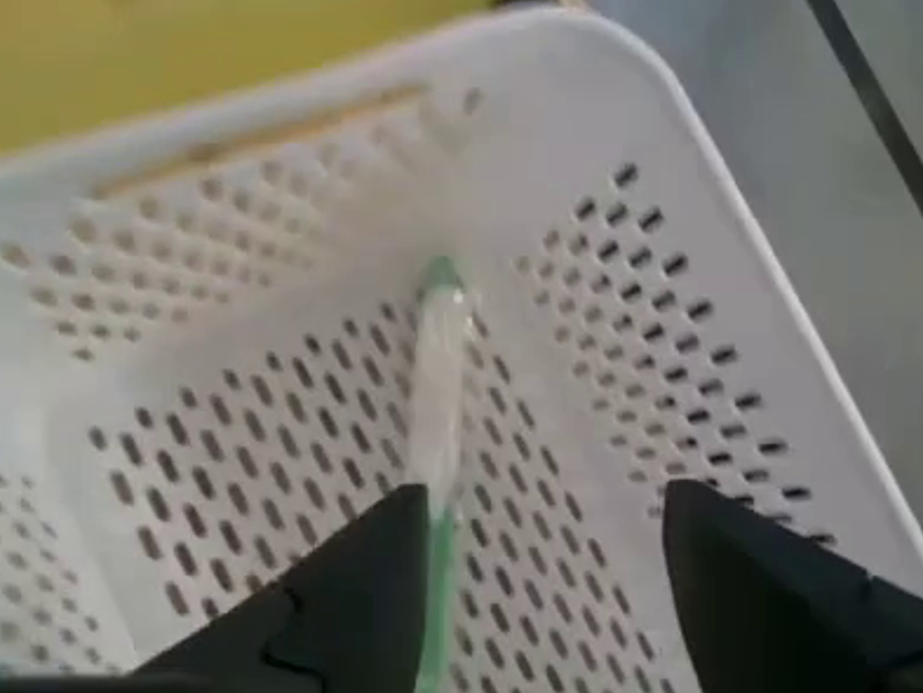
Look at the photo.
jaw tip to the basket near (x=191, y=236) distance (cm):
8.6
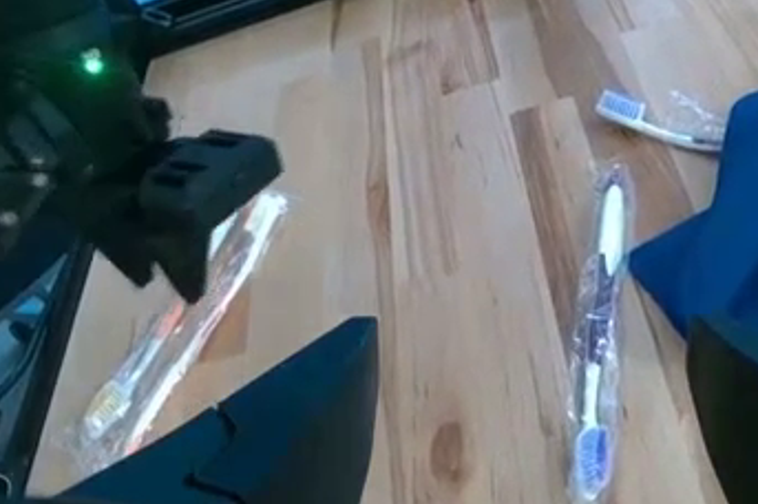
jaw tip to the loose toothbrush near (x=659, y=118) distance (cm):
35.8
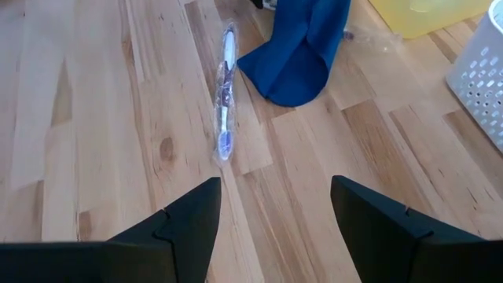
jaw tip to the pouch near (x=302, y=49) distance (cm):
23.1
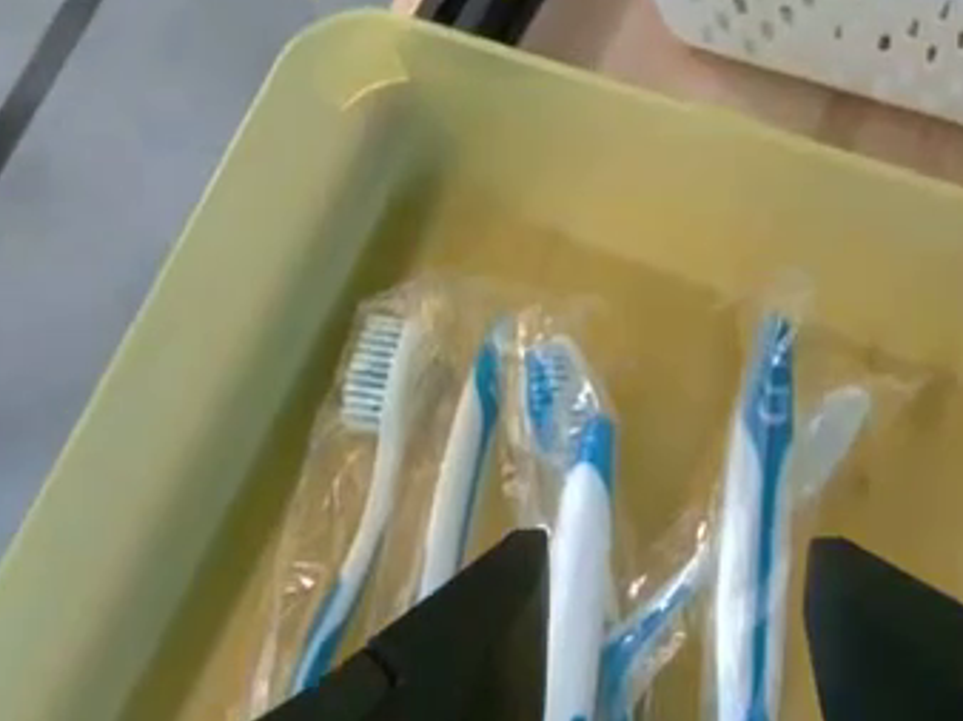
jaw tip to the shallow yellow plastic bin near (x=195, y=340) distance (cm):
13.7
